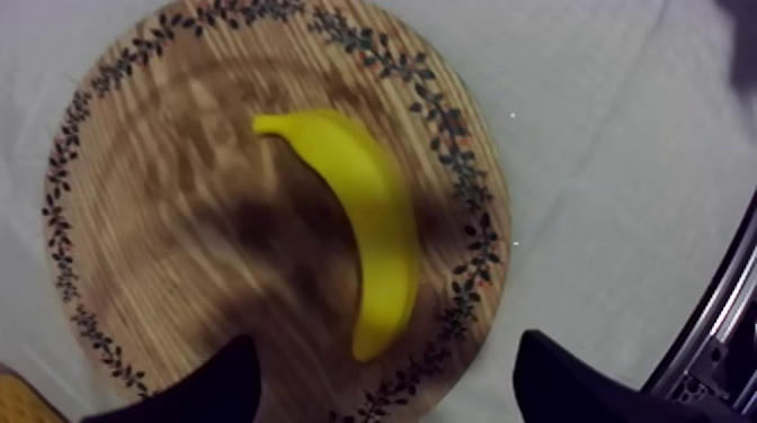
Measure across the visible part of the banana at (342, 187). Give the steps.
Physical size ≈ 13.9 cm
Opposite edges: (309, 111), (405, 326)
Size in the image = √((405 − 309)² + (326 − 111)²) = 235 px
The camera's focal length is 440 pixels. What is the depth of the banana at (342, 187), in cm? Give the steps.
Distance = focal length × physical size ÷ size in the image = 440 × 13.9 ÷ 235 = 26.0 cm
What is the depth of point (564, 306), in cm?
26.5
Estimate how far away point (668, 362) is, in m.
0.265
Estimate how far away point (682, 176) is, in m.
0.250
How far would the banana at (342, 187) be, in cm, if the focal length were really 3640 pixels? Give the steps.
Distance = focal length × physical size ÷ size in the image = 3640 × 13.9 ÷ 235 = 215.3 cm
